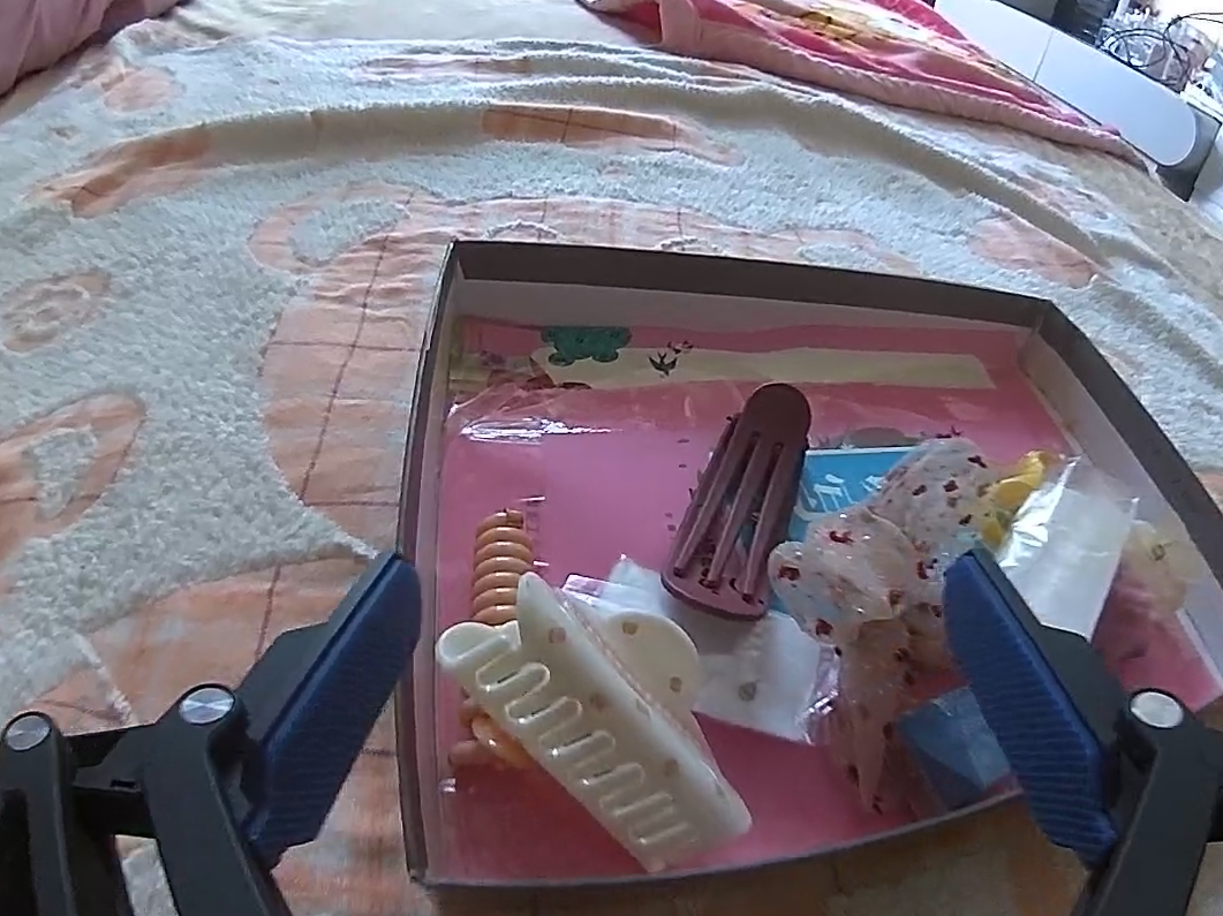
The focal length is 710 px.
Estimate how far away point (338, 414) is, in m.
0.23
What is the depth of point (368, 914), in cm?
11.3
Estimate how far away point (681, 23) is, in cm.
63.2
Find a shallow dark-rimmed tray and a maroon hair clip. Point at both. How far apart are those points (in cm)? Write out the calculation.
Shallow dark-rimmed tray: pixel (1099, 386), depth ≈ 30.5 cm
Maroon hair clip: pixel (744, 500), depth ≈ 22.0 cm
Gap in the image plane ≈ 18.9 cm
Depth gap = 30.5 - 22.0 = 8.5 cm
Distance = sqrt(gap in the image plane^2 + depth gap^2) = sqrt(18.9^2 + 8.5^2) = 20.7 cm
